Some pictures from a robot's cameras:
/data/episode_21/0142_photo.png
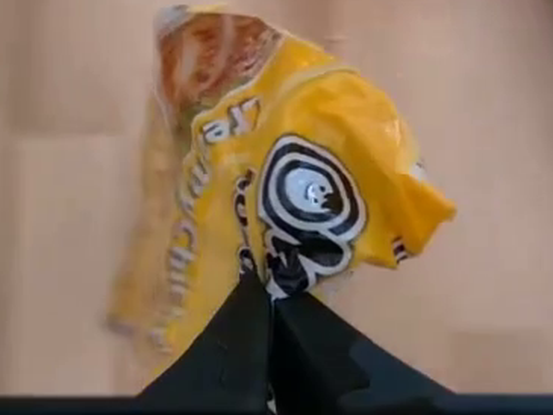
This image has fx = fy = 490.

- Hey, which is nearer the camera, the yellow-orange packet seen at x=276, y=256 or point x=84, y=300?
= yellow-orange packet seen at x=276, y=256
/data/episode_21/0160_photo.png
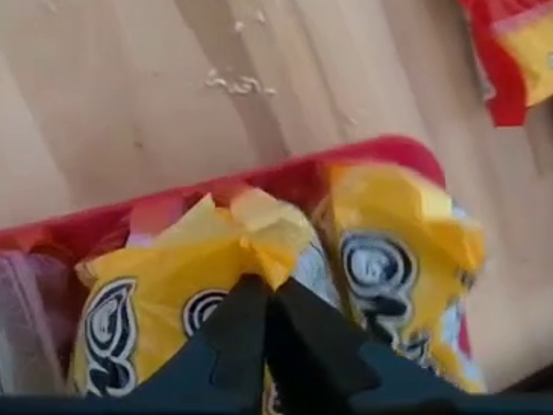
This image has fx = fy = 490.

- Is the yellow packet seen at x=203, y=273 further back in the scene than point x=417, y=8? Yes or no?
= no
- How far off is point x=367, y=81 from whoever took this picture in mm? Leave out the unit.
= 222
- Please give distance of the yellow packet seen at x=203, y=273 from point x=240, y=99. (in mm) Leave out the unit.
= 118
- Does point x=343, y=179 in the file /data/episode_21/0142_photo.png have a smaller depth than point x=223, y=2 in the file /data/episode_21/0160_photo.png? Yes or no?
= yes
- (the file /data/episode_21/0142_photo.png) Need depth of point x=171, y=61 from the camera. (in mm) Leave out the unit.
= 123
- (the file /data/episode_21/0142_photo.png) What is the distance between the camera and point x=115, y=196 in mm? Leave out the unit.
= 200
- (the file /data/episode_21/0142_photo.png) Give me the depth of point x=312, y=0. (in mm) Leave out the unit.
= 219
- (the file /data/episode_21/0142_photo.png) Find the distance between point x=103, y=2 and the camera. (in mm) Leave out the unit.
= 207
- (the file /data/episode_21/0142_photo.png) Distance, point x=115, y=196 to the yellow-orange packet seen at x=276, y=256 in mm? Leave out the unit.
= 124
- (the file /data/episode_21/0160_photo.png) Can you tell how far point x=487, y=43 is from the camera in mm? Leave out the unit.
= 213
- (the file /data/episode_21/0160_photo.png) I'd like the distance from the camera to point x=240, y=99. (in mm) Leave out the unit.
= 207
